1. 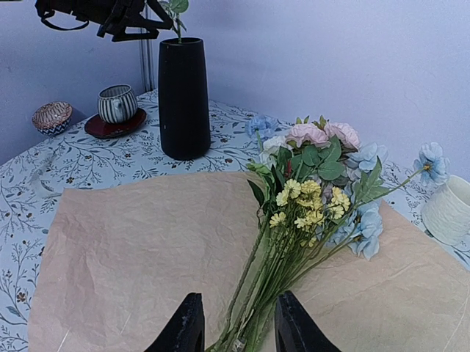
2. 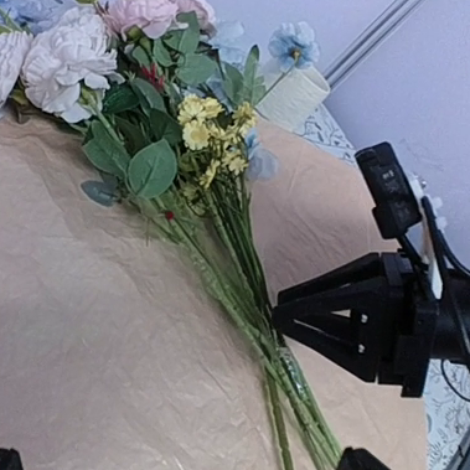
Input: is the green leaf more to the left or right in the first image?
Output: right
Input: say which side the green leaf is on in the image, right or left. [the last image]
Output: left
